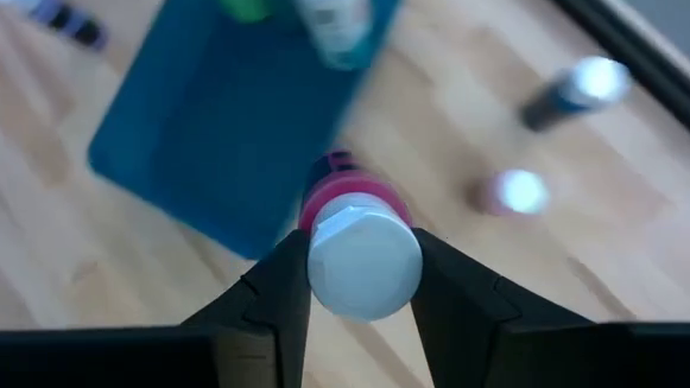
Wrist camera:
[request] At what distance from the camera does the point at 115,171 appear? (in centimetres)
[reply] 33.7
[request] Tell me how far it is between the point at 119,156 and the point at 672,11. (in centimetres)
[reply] 51.2
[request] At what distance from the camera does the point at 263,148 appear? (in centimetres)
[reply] 37.1
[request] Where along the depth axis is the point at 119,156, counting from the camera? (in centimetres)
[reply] 34.9
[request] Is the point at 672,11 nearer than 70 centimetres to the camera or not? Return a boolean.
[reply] True
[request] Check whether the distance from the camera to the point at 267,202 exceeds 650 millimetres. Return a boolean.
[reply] False
